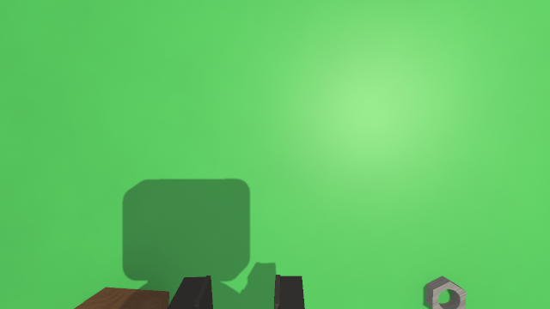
1. Looking at this photo, what's the depth of the nut near [440, 286]?
16.9 cm.
2. Looking at this photo, what's the depth of the point at [344, 16]?
18.2 cm.
3. Looking at this photo, what's the depth of the point at [413, 132]?
17.9 cm.
4. Looking at this photo, what's the depth of the point at [264, 11]?
18.4 cm.
5. Looking at this photo, what's the depth of the point at [238, 105]?
18.5 cm.
